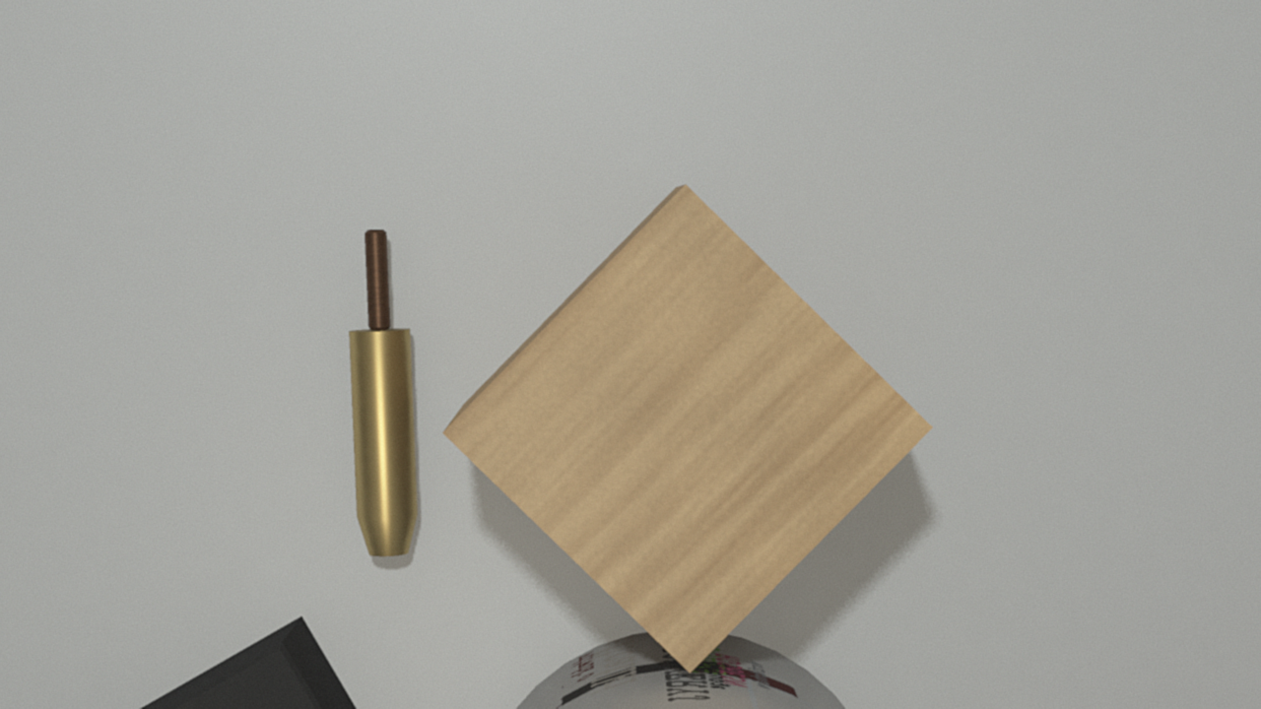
What is the depth value of the block at 686,427?
(1) 25.1 cm (2) 36.8 cm
=> (2) 36.8 cm
For my lab report, what is the width of the block at 686,427?
(1) 10.7 cm (2) 2.9 cm (3) 1.5 cm (4) 5.6 cm
=> (4) 5.6 cm
